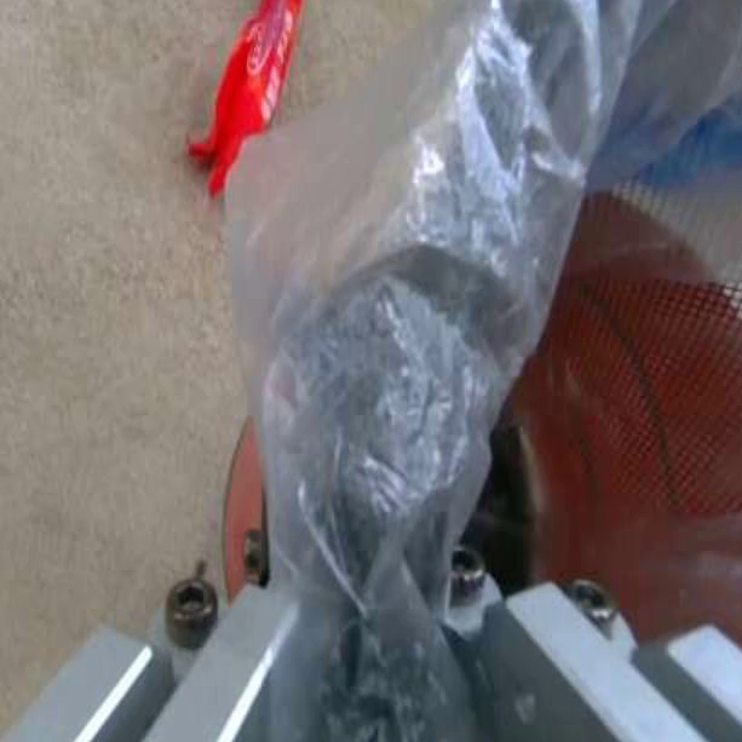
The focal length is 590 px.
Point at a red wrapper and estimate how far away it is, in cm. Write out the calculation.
Location: (253, 74)
Edges: (222, 75), (278, 101)
Apparent size = √((278 − 222)² + (101 − 75)²) = 62 px
Physical size ≈ 4.9 cm
Distance from the camera = focal length × physical size ÷ apparent size = 590 × 4.9 ÷ 62 = 46.6 cm
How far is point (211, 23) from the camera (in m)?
0.535
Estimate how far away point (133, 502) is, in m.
0.413
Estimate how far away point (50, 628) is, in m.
0.374
